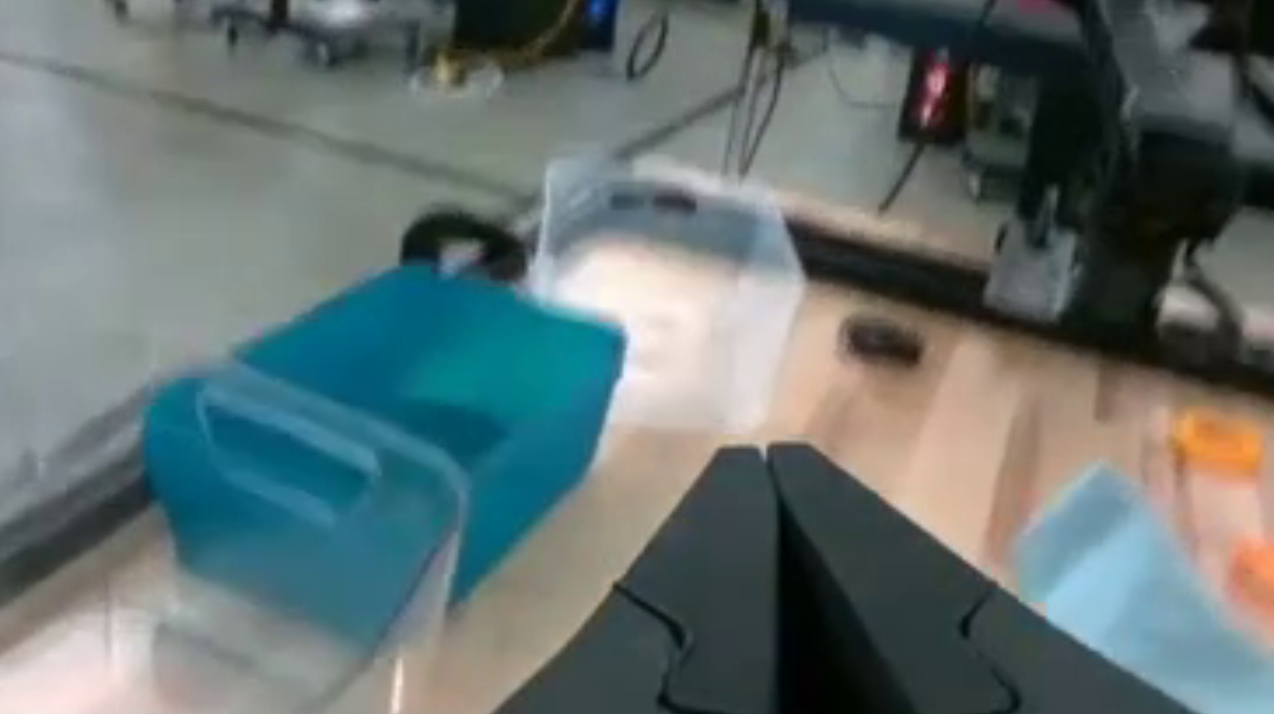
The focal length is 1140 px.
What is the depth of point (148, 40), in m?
4.480
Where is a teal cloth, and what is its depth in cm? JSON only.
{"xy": [1100, 561], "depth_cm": 38.2}
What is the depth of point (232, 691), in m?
0.378
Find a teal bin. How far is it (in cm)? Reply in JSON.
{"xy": [379, 442], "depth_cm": 34.1}
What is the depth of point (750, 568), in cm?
7.9
